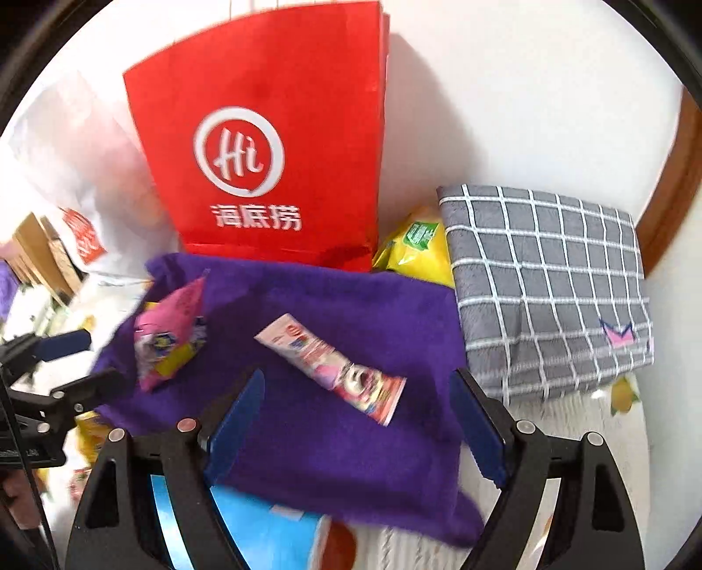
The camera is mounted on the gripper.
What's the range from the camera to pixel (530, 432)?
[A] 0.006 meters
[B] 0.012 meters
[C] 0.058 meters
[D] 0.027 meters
[C] 0.058 meters
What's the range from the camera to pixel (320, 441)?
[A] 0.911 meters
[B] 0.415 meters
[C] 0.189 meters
[C] 0.189 meters
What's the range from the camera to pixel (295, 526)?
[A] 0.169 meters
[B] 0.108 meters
[B] 0.108 meters
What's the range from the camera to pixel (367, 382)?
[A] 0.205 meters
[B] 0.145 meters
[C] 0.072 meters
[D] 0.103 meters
[A] 0.205 meters
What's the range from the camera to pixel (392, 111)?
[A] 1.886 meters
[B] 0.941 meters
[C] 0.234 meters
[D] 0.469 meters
[C] 0.234 meters
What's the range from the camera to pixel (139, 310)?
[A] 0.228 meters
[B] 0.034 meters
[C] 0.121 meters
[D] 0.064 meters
[A] 0.228 meters
